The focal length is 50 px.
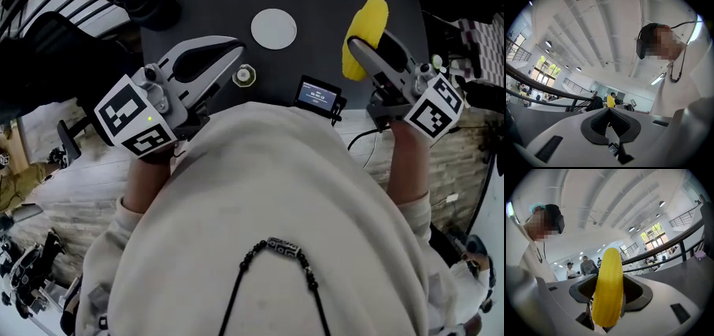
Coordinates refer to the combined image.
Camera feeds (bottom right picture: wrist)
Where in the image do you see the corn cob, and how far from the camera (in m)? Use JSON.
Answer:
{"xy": [608, 289], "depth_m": 0.067}

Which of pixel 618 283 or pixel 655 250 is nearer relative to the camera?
pixel 618 283

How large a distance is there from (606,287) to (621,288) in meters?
0.03

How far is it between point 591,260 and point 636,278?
1474 mm

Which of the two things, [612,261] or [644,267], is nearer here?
[612,261]

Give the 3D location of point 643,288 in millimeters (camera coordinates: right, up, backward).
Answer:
(39, -44, -43)

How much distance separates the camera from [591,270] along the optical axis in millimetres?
1205

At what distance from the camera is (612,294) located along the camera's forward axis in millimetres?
64

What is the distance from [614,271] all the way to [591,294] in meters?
0.06

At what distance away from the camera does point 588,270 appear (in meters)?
1.21

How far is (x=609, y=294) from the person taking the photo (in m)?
0.06

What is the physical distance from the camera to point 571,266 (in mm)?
1606

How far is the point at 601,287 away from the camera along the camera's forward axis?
0.07 m

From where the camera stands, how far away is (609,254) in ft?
0.33

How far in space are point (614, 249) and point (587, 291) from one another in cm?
9.2

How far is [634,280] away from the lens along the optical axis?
0.197ft

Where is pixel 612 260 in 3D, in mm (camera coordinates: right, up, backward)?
(4, -18, -94)

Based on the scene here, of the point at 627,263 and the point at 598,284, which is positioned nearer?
the point at 598,284
